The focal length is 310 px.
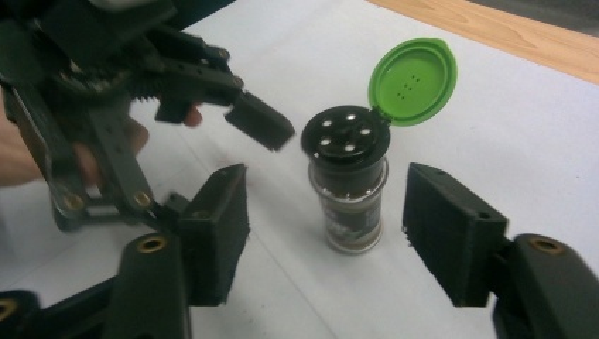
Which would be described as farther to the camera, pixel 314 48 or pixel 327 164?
pixel 314 48

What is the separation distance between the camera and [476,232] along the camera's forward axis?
0.223 ft

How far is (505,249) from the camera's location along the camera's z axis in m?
0.069

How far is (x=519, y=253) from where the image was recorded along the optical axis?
6.3cm

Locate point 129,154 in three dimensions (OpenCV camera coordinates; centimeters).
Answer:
(-7.2, -0.6, 13.0)

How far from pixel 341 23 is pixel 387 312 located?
13.21 inches

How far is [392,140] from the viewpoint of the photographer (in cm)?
26.5

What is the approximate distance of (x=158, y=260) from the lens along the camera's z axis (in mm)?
64

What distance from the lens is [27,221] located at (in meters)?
0.286

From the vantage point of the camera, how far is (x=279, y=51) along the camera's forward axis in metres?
0.373

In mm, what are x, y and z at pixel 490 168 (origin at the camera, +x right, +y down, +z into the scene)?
(146, 0, 233)

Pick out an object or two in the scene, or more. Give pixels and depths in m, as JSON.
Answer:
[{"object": "lid", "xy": [411, 79], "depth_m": 0.140}, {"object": "jar", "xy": [349, 185], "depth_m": 0.144}]

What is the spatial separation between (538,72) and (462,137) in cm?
10.7

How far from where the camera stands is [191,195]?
27.0 centimetres

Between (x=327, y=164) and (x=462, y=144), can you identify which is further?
(x=462, y=144)

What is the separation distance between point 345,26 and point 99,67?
318 millimetres

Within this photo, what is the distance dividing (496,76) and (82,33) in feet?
1.042

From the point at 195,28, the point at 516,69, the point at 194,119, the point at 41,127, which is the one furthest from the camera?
the point at 195,28
